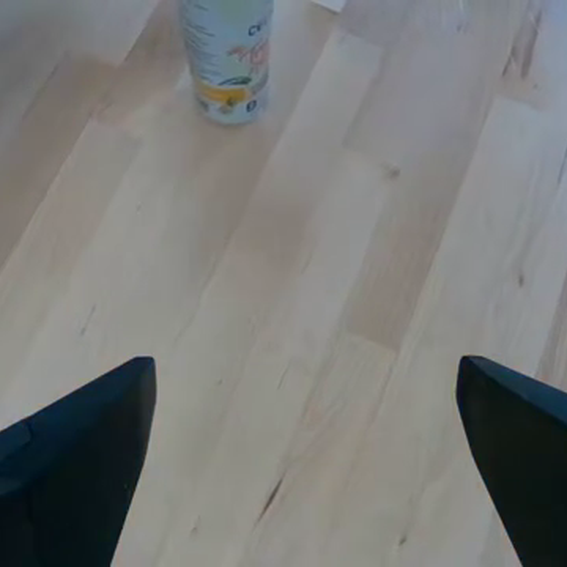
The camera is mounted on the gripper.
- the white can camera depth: 292 millimetres.
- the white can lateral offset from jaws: 27 millimetres left.
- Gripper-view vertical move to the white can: Up.
